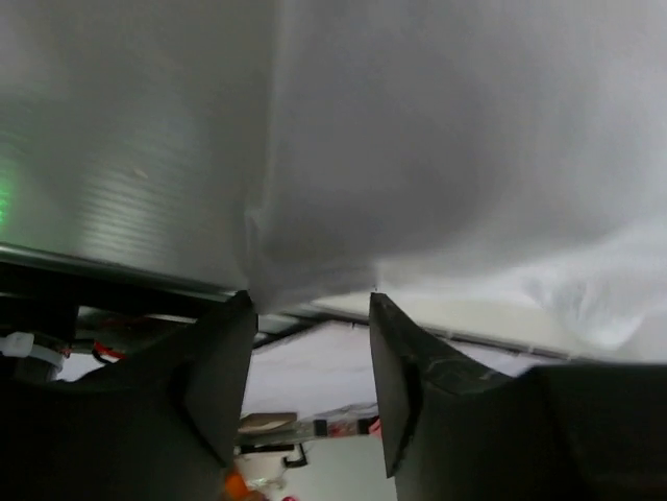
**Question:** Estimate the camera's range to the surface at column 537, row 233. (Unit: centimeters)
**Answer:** 12.6

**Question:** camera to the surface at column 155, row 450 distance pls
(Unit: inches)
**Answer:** 2.6

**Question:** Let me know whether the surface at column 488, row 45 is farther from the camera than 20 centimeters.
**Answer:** no

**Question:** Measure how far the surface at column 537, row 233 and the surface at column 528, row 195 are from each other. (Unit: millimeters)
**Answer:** 25

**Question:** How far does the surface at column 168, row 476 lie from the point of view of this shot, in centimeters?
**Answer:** 7.3

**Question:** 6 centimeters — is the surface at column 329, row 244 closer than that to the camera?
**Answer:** no

